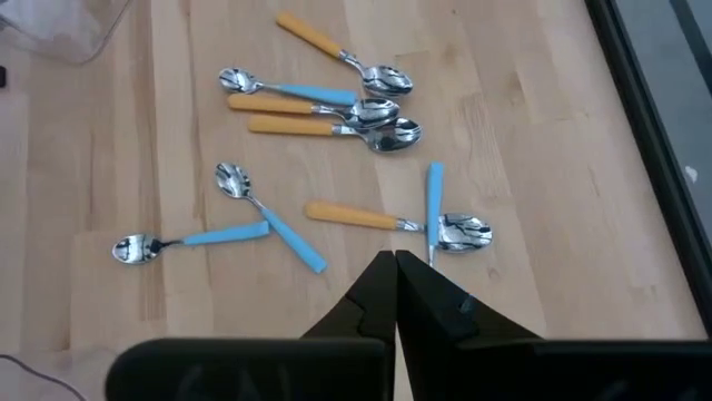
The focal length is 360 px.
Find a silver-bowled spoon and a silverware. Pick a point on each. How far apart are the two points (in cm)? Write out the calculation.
Silver-bowled spoon: at (137, 250), depth ≈ 35.2 cm
Silverware: at (230, 176), depth ≈ 37.7 cm
Gap in the image plane ≈ 11.3 cm
Depth gap = 37.7 − 35.2 = 2.5 cm
Total distance = √(gap in the image plane² + depth gap²) = √(11.3² + 2.5²) = 11.6 cm
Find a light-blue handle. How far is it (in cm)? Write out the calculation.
Pixel: (303, 248)
Edge pixels: (262, 208), (323, 269)
Size in pixels = √((323 − 262)² + (269 − 208)²) = 86 px
True size ≈ 9.0 cm
Depth = focal length × true size / size in pixels = 360 × 9.0 / 86 = 37.7 cm
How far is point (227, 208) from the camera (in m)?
0.38
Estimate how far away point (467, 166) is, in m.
0.40
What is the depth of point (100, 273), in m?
0.36
